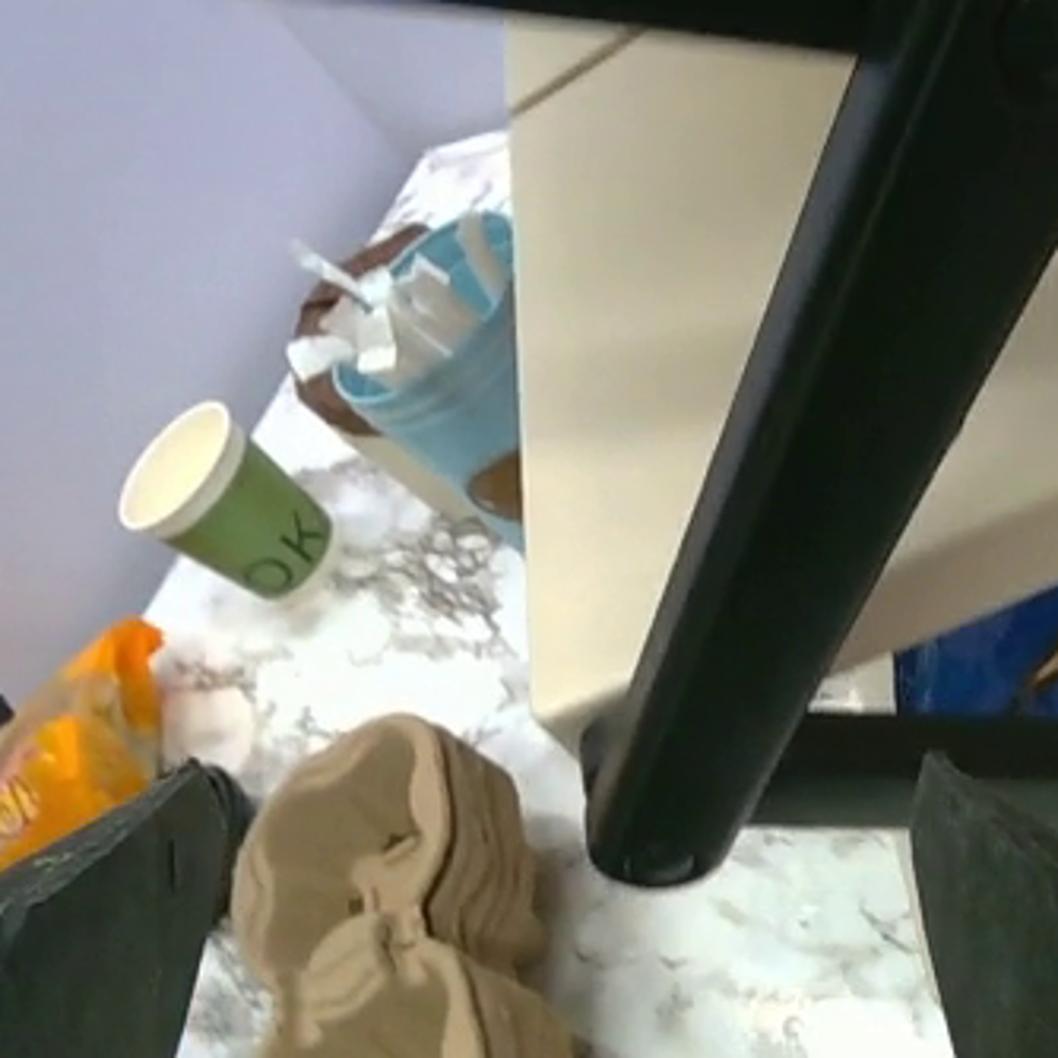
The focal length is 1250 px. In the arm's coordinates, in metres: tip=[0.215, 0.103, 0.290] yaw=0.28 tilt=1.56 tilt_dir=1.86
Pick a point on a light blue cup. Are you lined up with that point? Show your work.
Light blue cup: at (454, 419)
Going straight down, the gripper lands at: (766, 946)
Offset right in the image ≈ -0.169 m
Offset up in the image ≈ 0.311 m
Image right, in the arm's axes = (cos(yaw), sin(yaw)) = (cos(0.28), sin(0.28)) = (0.961, 0.276)
Image up, in the arm's axes = (-sin(yaw), cos(yaw)) = (-0.276, 0.961)
Move = offset right × image right + offset up × image up = -0.169 × (0.961, 0.276) + 0.311 × (-0.276, 0.961) = (-0.248, 0.252) m
Goal = tip + move = (0.215, 0.103) + (-0.248, 0.252) = (-0.033, 0.355) m
Distance to move = √((-0.248)² + 0.252²) = 0.354 m
Lined up (within 0.02 m)? 0.354 ≥ 0.02, so no
